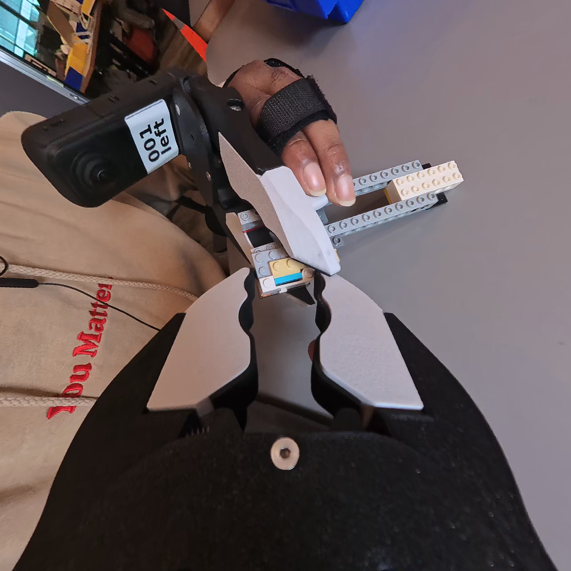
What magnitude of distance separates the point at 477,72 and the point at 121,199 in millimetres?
362

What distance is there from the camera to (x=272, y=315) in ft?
0.85

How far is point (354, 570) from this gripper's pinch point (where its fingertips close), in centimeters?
12.0

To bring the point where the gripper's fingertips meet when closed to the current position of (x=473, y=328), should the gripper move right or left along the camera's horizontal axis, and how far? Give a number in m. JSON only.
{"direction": "right", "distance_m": 0.121}

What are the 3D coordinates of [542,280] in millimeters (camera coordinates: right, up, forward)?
(148, 3, 137)

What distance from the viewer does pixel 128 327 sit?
0.23m

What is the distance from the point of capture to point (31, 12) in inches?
130.16

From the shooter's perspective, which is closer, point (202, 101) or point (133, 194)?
point (202, 101)

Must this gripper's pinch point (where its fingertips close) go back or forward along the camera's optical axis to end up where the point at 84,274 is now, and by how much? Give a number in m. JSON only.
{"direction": "forward", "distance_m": 0.083}

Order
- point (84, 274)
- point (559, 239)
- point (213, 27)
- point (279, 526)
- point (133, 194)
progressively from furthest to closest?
point (213, 27) → point (133, 194) → point (84, 274) → point (559, 239) → point (279, 526)

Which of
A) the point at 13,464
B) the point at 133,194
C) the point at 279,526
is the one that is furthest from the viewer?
the point at 133,194

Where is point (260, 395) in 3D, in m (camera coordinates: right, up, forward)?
(-0.026, -0.116, 0.252)

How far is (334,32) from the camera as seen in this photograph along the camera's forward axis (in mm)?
269

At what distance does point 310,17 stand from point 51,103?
63.1cm

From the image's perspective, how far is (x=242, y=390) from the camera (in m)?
0.07

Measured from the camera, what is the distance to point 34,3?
3.34 meters

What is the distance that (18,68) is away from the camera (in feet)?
1.67

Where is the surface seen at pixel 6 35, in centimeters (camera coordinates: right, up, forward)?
(-370.9, 333.2, 319.0)

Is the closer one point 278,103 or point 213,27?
point 278,103

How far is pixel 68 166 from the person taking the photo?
0.13m

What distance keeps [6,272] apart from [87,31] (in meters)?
3.92

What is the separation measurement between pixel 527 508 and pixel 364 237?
0.19m

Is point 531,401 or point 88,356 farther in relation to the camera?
point 88,356

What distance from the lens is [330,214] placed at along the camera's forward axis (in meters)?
0.23

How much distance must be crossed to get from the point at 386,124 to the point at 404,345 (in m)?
0.22

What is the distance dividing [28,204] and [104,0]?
428.6 centimetres

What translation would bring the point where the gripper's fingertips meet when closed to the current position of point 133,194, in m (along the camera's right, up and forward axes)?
(-0.211, 0.118, 0.189)
